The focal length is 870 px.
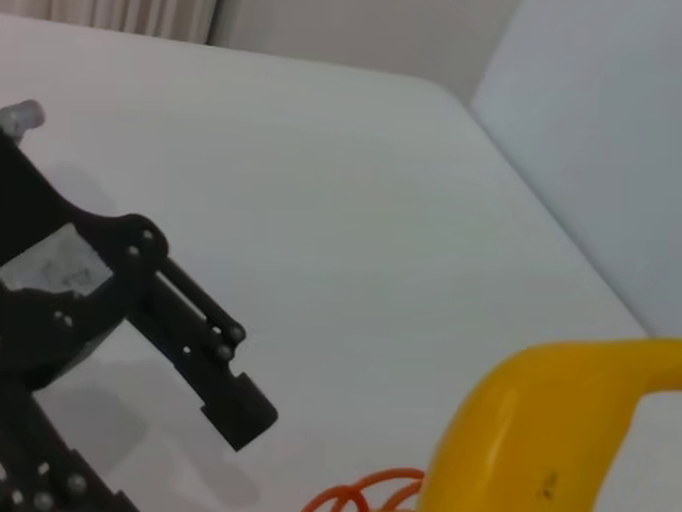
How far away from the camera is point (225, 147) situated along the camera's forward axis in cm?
48.7

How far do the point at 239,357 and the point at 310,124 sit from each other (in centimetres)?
21.6

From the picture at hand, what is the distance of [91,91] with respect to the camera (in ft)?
1.59

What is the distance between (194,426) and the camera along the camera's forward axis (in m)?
0.33

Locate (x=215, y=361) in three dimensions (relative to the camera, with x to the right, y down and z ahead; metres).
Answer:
(-0.039, 0.033, 0.267)

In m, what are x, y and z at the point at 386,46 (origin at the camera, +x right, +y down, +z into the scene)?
(0.057, -0.266, 1.103)

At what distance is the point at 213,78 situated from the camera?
543 mm

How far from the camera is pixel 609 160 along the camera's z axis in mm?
534

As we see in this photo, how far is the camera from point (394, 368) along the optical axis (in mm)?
395

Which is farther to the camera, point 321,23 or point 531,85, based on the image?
point 321,23

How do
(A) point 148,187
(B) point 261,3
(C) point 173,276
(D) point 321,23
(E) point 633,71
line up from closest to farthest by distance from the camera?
(C) point 173,276
(A) point 148,187
(E) point 633,71
(D) point 321,23
(B) point 261,3

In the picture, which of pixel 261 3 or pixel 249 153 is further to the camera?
pixel 261 3

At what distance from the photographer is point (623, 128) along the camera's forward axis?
52.6cm

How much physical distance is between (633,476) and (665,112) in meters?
0.21

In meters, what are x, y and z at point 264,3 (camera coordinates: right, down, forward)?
(-0.131, -0.429, 1.468)

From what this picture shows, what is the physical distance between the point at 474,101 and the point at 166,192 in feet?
1.00

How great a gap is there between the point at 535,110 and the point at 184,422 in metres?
0.36

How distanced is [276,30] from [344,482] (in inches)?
46.77

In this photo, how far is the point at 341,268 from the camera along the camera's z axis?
438 millimetres

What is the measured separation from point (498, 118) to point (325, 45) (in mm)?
677

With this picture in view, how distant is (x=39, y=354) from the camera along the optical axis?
20.9 centimetres

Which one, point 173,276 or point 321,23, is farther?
point 321,23

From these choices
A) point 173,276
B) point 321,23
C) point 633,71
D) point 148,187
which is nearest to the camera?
point 173,276
